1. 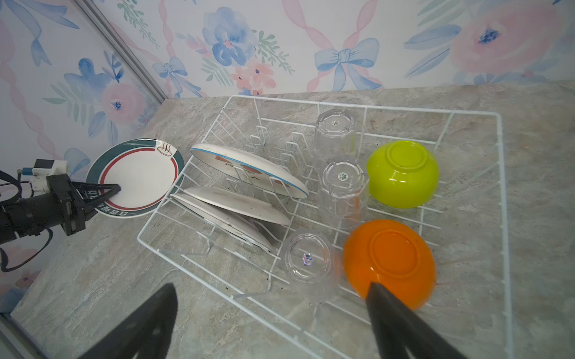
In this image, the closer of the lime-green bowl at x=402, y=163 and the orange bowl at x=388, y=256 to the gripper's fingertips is the orange bowl.
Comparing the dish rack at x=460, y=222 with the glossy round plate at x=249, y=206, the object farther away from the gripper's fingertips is the dish rack.
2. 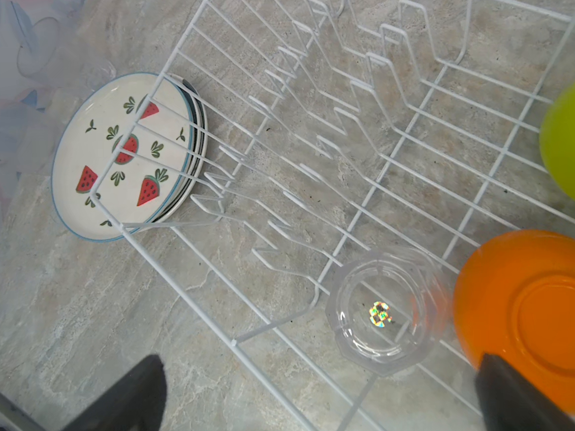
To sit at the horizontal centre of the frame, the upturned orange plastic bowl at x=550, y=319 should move left.
